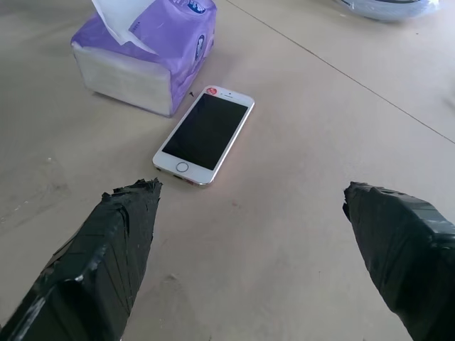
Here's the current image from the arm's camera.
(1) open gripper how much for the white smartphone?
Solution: 5.4 cm
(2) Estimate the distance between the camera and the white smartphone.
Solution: 24.2 cm
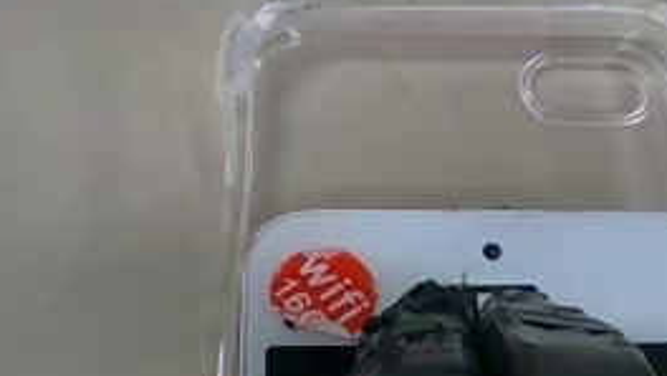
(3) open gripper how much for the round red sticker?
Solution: 1.1 cm
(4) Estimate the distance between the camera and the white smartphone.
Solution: 10.8 cm
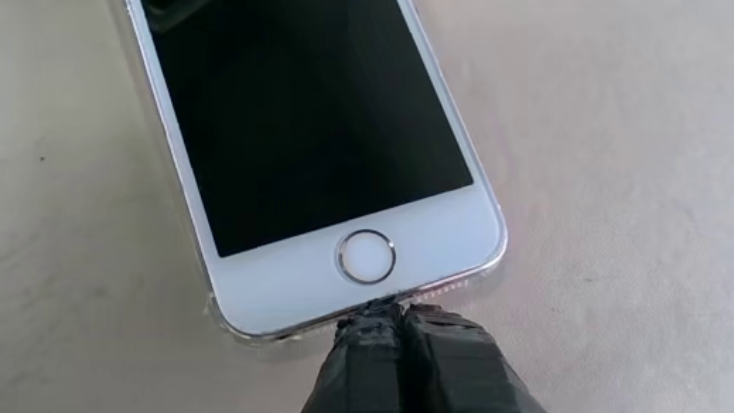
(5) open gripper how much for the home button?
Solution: 1.1 cm
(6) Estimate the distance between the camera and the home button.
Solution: 10.8 cm
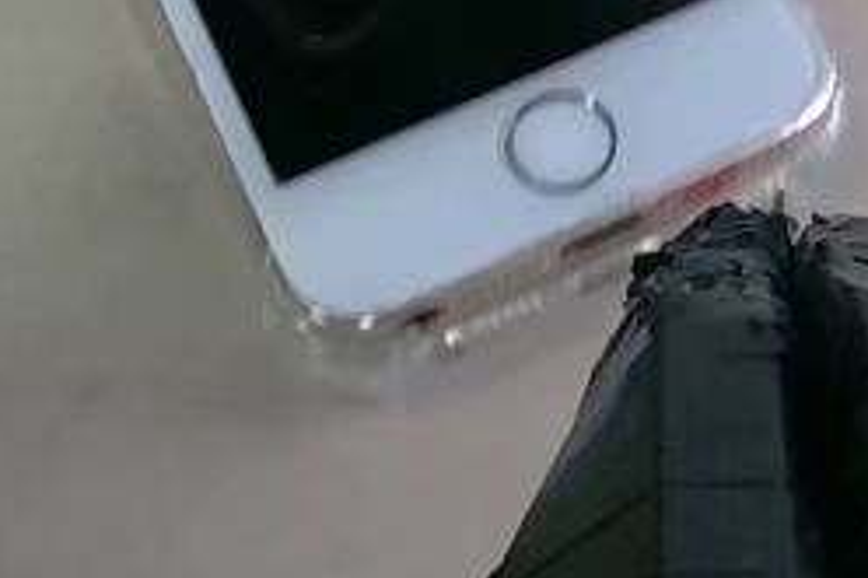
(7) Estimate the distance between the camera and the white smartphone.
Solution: 14.3 cm
